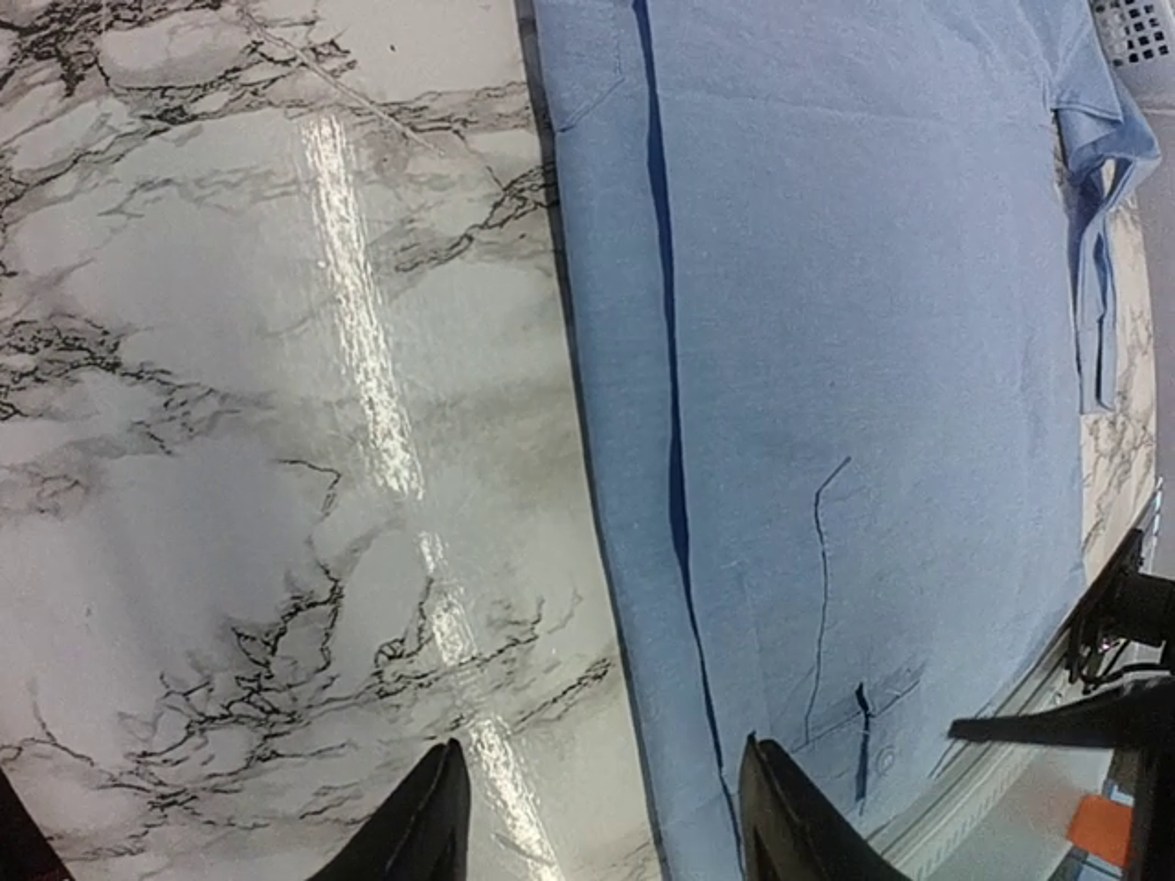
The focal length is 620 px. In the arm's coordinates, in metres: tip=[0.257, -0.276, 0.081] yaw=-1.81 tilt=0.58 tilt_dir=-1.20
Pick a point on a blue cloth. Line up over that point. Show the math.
Blue cloth: pixel (838, 366)
Going straight down, the gripper lands at: (474, 629)
Error right in the picture ≈ 0.128 m
Error up in the picture ≈ 0.068 m
Picture right, in the arm's axes = (cos(yaw), sin(yaw)) = (cos(-1.81), sin(-1.81)) = (-0.237, -0.972)
Picture up, in the arm's axes = (-sin(yaw), cos(yaw)) = (0.972, -0.237)
Move = error right * picture right + error up * picture up = 0.128 * (-0.237, -0.972) + 0.068 * (0.972, -0.237) = (0.036, -0.141) m
Goal = tip + move = (0.257, -0.276) + (0.036, -0.141) = (0.293, -0.417) m
Length of the move = sqrt(0.036^2 + (-0.141)^2) = 0.146 m
Lined up already (within 0.02 m)? 0.146 >= 0.02, so no
